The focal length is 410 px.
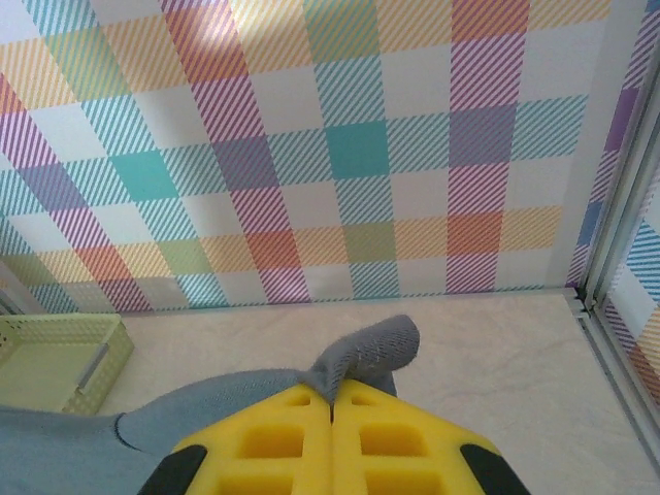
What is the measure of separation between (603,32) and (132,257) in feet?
2.666

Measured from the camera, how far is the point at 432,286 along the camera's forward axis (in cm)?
76.3

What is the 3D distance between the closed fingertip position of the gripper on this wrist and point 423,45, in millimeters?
516

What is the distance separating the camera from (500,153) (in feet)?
1.927

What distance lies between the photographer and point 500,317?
2.270ft

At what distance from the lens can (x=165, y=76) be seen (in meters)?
0.552

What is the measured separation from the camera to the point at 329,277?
77.0cm

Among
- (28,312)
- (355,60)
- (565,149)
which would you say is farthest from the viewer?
(28,312)

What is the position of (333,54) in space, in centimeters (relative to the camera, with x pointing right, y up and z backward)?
(1.1, 25.0, -51.7)

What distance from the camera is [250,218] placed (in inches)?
27.41

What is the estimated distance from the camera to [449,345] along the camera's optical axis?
66.6 centimetres

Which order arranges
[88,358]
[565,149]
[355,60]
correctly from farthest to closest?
1. [88,358]
2. [565,149]
3. [355,60]

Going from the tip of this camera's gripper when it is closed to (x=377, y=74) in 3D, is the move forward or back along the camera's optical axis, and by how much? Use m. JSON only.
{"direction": "forward", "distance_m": 0.436}

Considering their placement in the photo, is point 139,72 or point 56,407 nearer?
point 139,72

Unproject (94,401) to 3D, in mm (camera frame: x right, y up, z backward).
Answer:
(-384, -254, -667)

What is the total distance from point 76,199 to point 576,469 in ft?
2.795

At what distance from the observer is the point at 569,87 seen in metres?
0.522

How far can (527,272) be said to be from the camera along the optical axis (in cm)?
72.6

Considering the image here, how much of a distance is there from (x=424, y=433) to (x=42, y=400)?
86.0 cm

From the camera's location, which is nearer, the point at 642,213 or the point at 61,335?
the point at 642,213

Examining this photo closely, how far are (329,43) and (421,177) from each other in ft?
0.774

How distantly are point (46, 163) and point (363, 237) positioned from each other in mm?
538

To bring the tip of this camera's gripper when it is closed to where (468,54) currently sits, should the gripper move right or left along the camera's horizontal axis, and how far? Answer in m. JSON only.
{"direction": "right", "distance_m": 0.179}

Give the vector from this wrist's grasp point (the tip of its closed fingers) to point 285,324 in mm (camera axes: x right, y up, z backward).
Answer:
(-77, -106, -668)

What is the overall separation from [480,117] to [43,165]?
2.251ft

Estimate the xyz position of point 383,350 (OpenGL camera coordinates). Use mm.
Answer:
(14, -24, -96)
